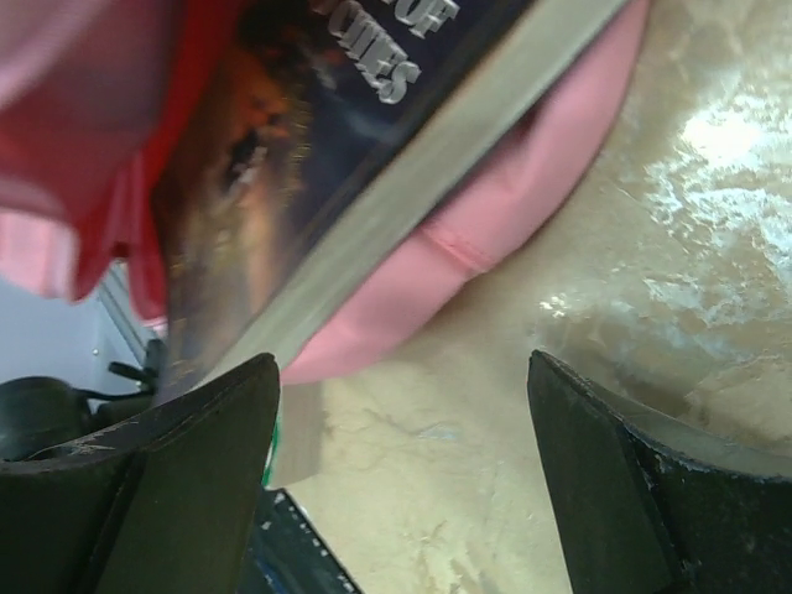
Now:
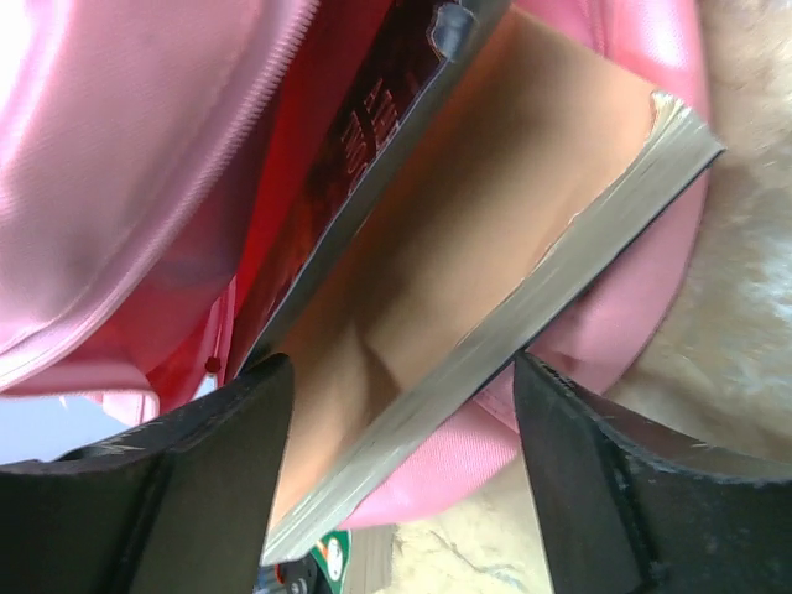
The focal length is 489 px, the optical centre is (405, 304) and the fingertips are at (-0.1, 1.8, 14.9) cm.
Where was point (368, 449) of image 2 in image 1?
[318, 269]
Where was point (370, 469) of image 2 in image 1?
[320, 296]
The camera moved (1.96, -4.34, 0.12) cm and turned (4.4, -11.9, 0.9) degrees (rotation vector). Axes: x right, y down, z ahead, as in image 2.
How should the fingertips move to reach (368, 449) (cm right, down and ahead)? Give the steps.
In image 1: (318, 269)
Lens distortion: small
Corrected for the turn = (318, 269) rotated by (-4.4, 11.9, -0.9) degrees = (420, 308)
Disparity in y = 308 - 449 = -141 px
Pixels from centre = 308 - 304 = 4 px
Depth = (focal length * move down - pixels from centre * move ahead) / disparity = (489 * (-4.34) - 4 * 0.12) / (-141) = (-2122.26 - 0.48) / (-141) = -2122.74 / (-141) = 15.1 cm
Right of the camera = (x - centre x) * depth / focal length = (368 - 405) * 15.1 / 489 = -1.1 cm
Down from the camera = (y - centre y) * depth / focal length = (449 - 304) * 15.1 / 489 = 4.5 cm
From the fingertips = (right, down, depth) - fingertips = (-1.1, 4.5, 15.1) - (-0.1, 1.8, 14.9) = (-1.0, 2.7, 0.2) cm
Between the fingers? maybe
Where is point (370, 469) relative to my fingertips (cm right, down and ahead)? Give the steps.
In image 1: (320, 296)
Lens distortion: small
Corrected for the turn = (320, 296) rotated by (-4.4, 11.9, -0.9) degrees = (423, 334)
Disparity in y = 334 - 469 = -135 px
Pixels from centre = 334 - 304 = 30 px
Depth = (focal length * move down - pixels from centre * move ahead) / disparity = (489 * (-4.34) - 30 * 0.12) / (-135) = (-2122.26 - 3.6) / (-135) = -2125.86 / (-135) = 15.7 cm
Right of the camera = (x - centre x) * depth / focal length = (370 - 405) * 15.7 / 489 = -1.1 cm
Down from the camera = (y - centre y) * depth / focal length = (469 - 304) * 15.7 / 489 = 5.3 cm
From the fingertips = (right, down, depth) - fingertips = (-1.1, 5.3, 15.7) - (-0.1, 1.8, 14.9) = (-1.0, 3.5, 0.8) cm
Between the fingers? no
